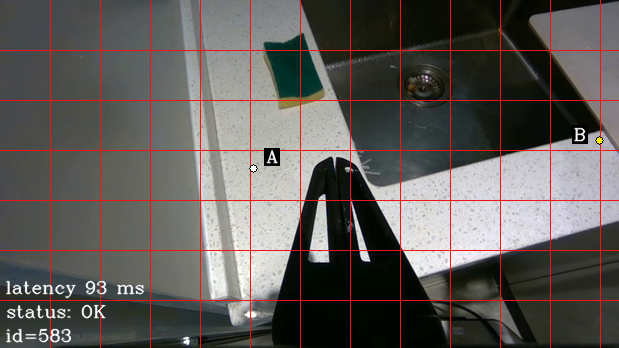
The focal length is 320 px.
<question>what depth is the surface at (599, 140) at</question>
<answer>about 36.2 cm</answer>
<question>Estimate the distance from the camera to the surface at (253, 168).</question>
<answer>about 35.7 cm</answer>
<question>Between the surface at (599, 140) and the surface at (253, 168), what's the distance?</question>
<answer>about 40.2 cm</answer>
